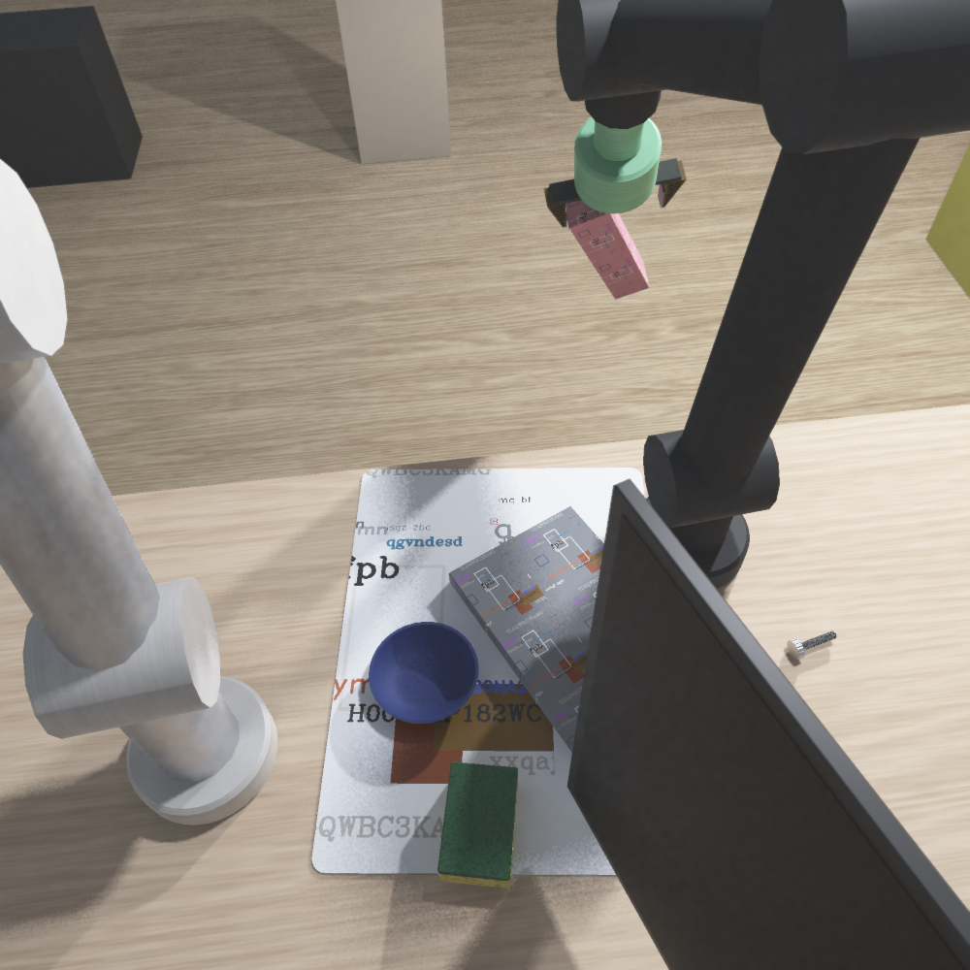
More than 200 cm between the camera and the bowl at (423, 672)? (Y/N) N
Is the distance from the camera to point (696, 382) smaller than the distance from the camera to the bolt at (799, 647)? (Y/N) N
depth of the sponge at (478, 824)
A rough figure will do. 66 cm
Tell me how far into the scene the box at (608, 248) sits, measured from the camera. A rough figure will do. 94 cm
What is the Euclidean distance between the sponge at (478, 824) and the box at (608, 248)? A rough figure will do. 63 cm
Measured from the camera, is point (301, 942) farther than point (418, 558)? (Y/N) N
